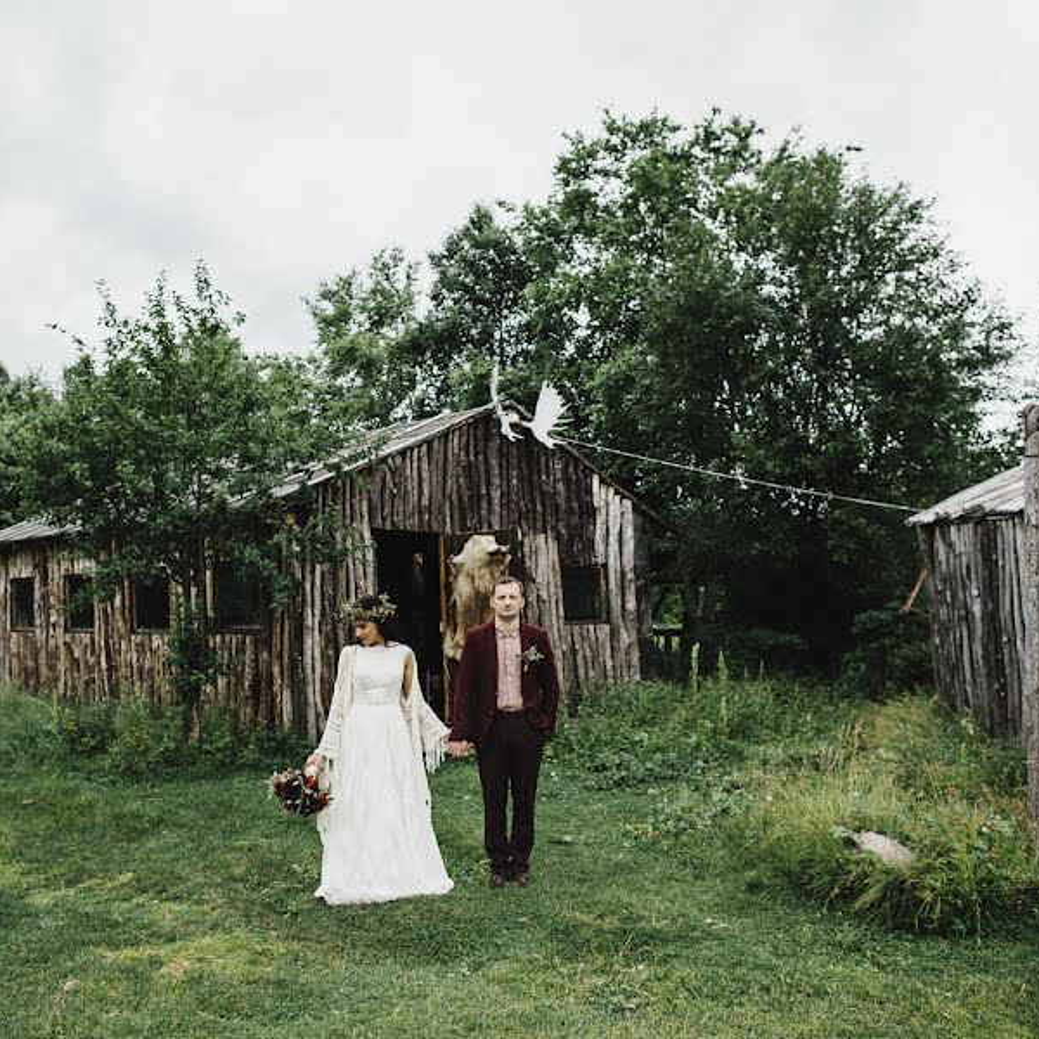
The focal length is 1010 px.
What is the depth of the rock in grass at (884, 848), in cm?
591.0
